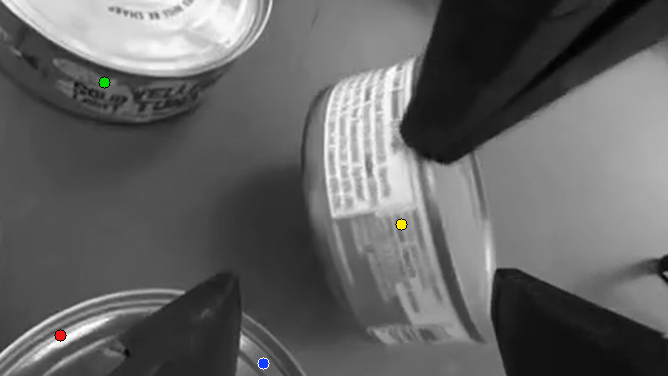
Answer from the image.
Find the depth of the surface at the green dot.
141 mm.
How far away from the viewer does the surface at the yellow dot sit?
131 mm.
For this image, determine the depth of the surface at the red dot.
114 mm.
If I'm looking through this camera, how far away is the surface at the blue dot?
135 mm.
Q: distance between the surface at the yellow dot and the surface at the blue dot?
49 mm.
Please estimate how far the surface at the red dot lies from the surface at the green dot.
66 mm.
